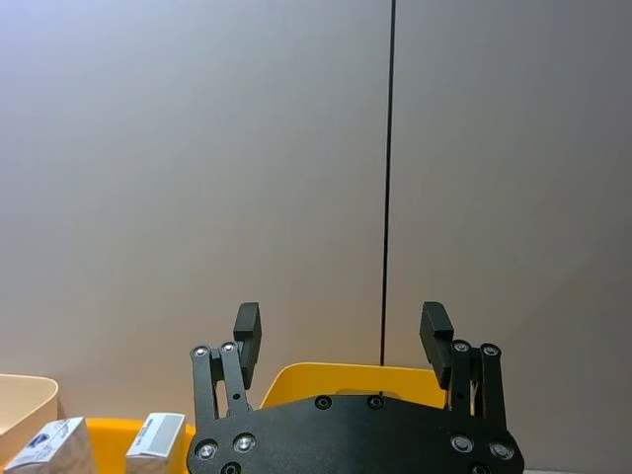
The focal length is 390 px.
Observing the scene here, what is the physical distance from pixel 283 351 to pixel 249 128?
260 millimetres

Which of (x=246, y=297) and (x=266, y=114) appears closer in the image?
(x=266, y=114)

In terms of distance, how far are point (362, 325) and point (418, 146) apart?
210 millimetres

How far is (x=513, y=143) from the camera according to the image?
40.7cm

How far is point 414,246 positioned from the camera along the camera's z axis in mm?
432

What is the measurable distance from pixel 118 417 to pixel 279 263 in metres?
0.30

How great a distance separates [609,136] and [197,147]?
0.44 metres

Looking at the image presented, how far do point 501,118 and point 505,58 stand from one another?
6.0cm

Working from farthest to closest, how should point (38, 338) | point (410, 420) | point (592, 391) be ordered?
point (38, 338), point (592, 391), point (410, 420)

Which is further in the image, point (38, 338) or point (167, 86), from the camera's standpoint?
point (38, 338)

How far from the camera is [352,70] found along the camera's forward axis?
413mm

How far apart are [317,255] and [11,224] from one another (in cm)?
37.5

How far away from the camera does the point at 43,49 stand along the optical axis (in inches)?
17.17

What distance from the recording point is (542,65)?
0.39 m

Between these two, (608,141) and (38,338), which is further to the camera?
(38,338)

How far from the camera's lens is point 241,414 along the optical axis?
0.12 m

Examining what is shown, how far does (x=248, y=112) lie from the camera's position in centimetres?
42.6

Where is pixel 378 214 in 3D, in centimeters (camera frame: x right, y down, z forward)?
(6.7, -2.5, 43.1)

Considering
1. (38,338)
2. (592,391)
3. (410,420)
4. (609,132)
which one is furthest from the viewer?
(38,338)

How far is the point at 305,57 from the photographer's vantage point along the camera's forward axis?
414 mm

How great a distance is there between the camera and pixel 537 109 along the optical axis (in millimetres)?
399

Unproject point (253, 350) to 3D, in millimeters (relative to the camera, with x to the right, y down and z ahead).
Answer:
(-25, 45, 153)

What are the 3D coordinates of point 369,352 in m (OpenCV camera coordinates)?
(0.061, 0.135, 0.454)
